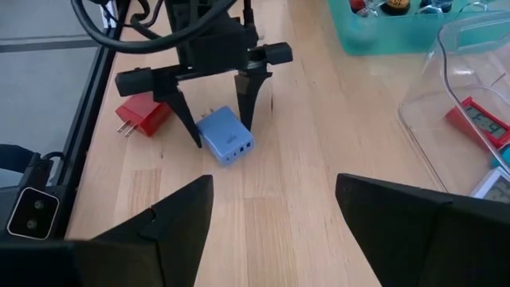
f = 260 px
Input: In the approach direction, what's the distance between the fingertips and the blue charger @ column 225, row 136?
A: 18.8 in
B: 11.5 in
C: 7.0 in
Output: C: 7.0 in
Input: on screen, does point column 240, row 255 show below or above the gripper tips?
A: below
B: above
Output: A: below
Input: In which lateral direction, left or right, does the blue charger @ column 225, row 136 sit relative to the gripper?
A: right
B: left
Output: B: left
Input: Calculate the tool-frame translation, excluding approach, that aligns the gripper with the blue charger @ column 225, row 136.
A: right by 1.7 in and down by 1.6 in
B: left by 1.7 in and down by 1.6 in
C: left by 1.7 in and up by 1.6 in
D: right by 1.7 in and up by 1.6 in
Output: B: left by 1.7 in and down by 1.6 in
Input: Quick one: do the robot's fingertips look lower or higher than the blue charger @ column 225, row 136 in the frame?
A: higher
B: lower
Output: B: lower
